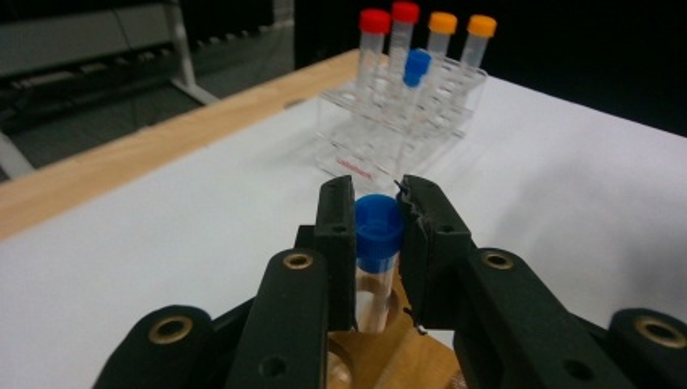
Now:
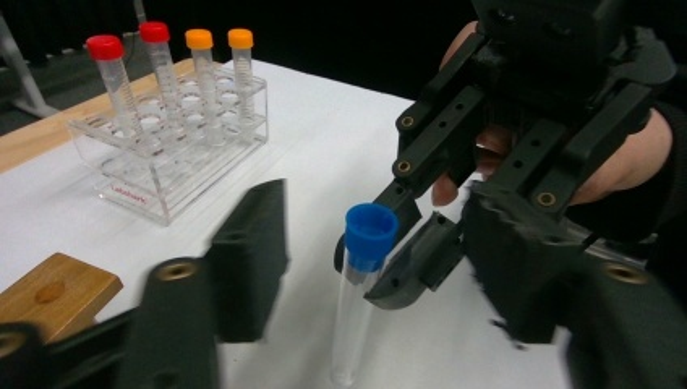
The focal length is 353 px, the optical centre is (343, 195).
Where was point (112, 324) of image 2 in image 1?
on the gripper
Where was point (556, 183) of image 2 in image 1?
moved
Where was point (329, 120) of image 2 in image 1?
[521, 124]
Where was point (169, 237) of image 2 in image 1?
hidden
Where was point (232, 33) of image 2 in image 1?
[475, 19]
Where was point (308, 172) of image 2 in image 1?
[514, 175]
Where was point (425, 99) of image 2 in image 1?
moved
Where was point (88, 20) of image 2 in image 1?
[235, 14]
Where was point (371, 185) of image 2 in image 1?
[589, 200]
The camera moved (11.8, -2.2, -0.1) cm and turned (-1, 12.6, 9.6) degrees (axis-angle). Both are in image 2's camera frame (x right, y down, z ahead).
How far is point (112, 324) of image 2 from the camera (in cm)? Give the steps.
In image 1: it moves with the camera, so can't triangulate
Depth by eye ≈ 6.7 cm
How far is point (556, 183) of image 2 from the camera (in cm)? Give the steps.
In image 1: it moved, so can't triangulate
Depth by eye ≈ 11.9 cm
